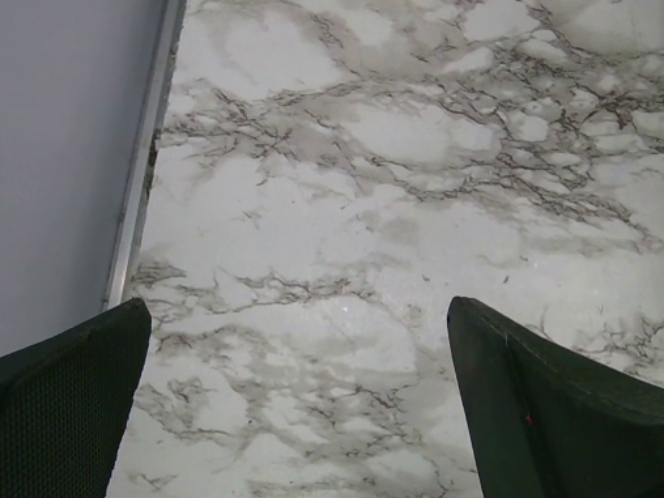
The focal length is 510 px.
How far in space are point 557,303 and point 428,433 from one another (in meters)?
0.125

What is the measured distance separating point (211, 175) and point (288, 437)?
0.669 feet

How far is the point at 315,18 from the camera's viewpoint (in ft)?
1.393

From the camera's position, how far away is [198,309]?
1.237 ft

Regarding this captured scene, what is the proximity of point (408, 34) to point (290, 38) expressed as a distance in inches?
3.80

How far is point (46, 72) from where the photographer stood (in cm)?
32.5

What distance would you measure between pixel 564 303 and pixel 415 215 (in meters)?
0.119

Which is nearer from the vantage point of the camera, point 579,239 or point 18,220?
point 18,220

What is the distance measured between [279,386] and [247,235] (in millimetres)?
113

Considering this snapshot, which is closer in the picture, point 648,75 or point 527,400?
point 527,400

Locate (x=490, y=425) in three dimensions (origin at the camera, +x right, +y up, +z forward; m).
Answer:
(0.036, -0.040, 0.115)

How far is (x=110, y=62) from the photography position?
396 millimetres

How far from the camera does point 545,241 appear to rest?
0.363 meters

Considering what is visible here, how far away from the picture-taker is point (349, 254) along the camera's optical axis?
1.230 feet

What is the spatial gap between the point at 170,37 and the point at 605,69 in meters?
0.357

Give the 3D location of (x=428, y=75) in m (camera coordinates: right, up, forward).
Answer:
(0.075, 0.136, 0.402)

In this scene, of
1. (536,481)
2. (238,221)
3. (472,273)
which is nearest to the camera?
(536,481)

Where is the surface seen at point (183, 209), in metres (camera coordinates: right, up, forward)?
(-0.116, 0.030, 0.397)

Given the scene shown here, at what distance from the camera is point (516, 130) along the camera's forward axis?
0.384 m

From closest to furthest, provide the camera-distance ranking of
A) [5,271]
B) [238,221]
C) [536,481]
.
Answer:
[536,481] < [5,271] < [238,221]

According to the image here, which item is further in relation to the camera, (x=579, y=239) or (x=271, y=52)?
(x=271, y=52)

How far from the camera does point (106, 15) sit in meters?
0.383

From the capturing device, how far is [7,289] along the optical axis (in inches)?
12.25
